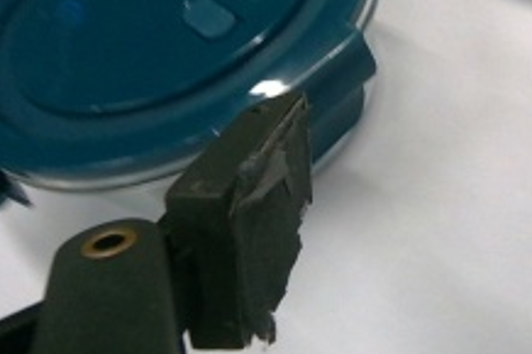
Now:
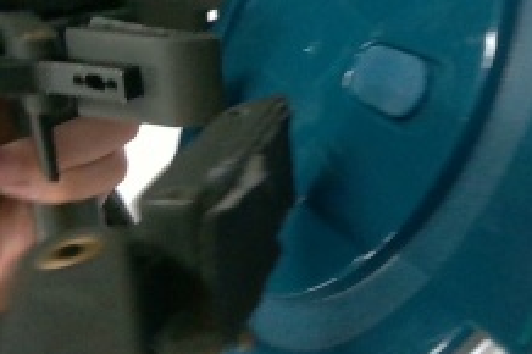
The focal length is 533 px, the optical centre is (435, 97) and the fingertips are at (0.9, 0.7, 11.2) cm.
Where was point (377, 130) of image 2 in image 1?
[187, 41]
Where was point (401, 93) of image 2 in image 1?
[215, 27]
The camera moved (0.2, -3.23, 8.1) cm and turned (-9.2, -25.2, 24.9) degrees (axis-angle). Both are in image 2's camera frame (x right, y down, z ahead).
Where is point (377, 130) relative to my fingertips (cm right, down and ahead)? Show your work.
In image 1: (187, 41)
Lens distortion: small
Corrected for the turn = (187, 41) rotated by (9.2, 25.2, -24.9) degrees = (411, 17)
Parallax in y = 17 - 130 = -113 px
Pixels from centre = 17 - 97 = -80 px
Depth = (focal length * move down - pixels from centre * move ahead) / parallax = (533 * (-3.23) - (-80) * 8.1) / (-113) = (-1721.59 - (-648)) / (-113) = -1073.59 / (-113) = 9.5 cm
Right of the camera = (x - centre x) * depth / focal length = (377 - 435) * 9.5 / 533 = -1.0 cm
Down from the camera = (y - centre y) * depth / focal length = (130 - 97) * 9.5 / 533 = 0.6 cm
From the fingertips = (right, down, depth) - fingertips = (-1.0, 0.6, 9.5) - (0.9, 0.7, 11.2) = (-1.9, -0.1, -1.7) cm
Between the fingers? yes
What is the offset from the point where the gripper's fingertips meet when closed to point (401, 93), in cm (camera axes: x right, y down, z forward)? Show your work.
In image 1: (215, 27)
Lens distortion: small
Corrected for the turn = (215, 27) rotated by (9.2, 25.2, -24.9) degrees = (426, -6)
Parallax in y = -6 - 93 = -99 px
Pixels from centre = -6 - 97 = -103 px
Depth = (focal length * move down - pixels from centre * move ahead) / parallax = (533 * (-3.23) - (-103) * 8.1) / (-99) = (-1721.59 - (-834.3)) / (-99) = -887.29 / (-99) = 9.0 cm
Right of the camera = (x - centre x) * depth / focal length = (401 - 435) * 9.0 / 533 = -0.6 cm
Down from the camera = (y - centre y) * depth / focal length = (93 - 97) * 9.0 / 533 = -0.1 cm
From the fingertips = (right, down, depth) - fingertips = (-0.6, -0.1, 9.0) - (0.9, 0.7, 11.2) = (-1.5, -0.8, -2.2) cm
Between the fingers? maybe
